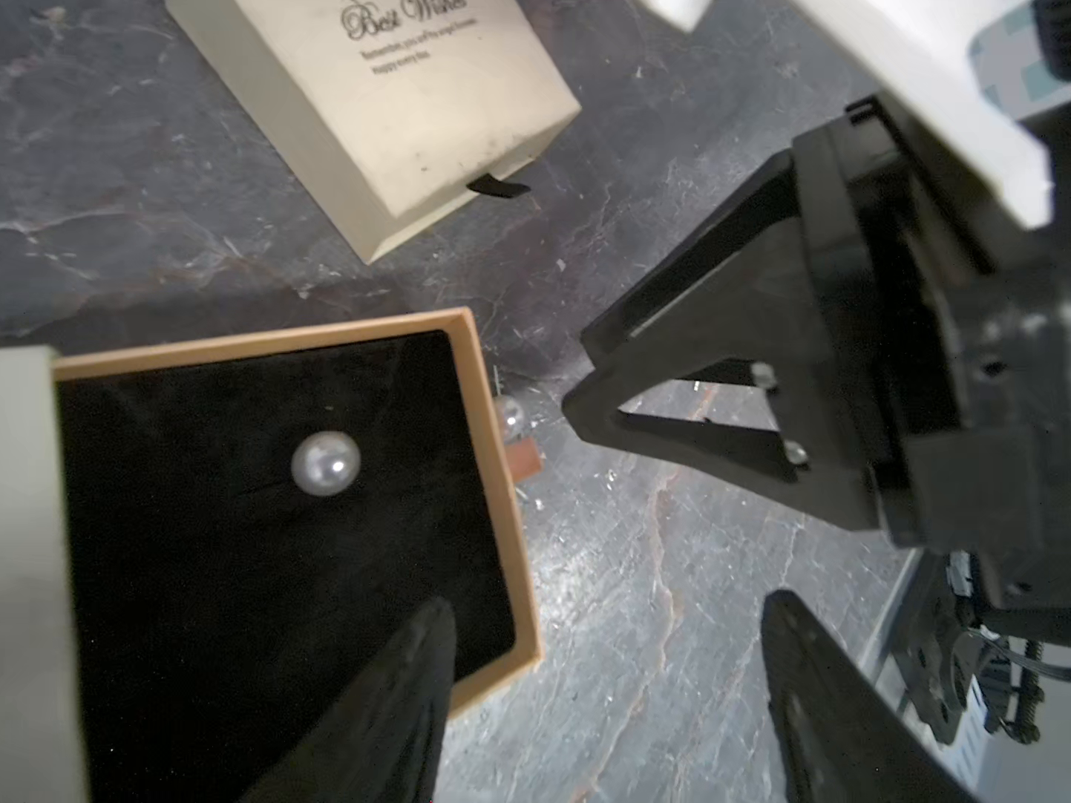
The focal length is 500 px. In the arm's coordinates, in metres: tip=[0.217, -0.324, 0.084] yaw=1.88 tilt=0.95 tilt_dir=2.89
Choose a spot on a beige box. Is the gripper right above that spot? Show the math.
Beige box: at (354, 18)
Spot straight below the gripper: (495, 592)
Error right in the picture ≈ -0.055 m
Error up in the picture ≈ 0.132 m
Picture right, in the arm's axes = (cos(yaw), sin(yaw)) = (cos(1.88), sin(1.88)) = (-0.304, 0.953)
Picture up, in the arm's axes = (-sin(yaw), cos(yaw)) = (-0.953, -0.304)
Move = error right × picture right + error up × picture up = -0.055 × (-0.304, 0.953) + 0.132 × (-0.953, -0.304) = (-0.109, -0.093) m
Target = tip + move = (0.217, -0.324) + (-0.109, -0.093) = (0.108, -0.417) m
Distance to move = √((-0.109)² + (-0.093)²) = 0.143 m
Lined up (within 0.02 m)? 0.143 ≥ 0.02, so no
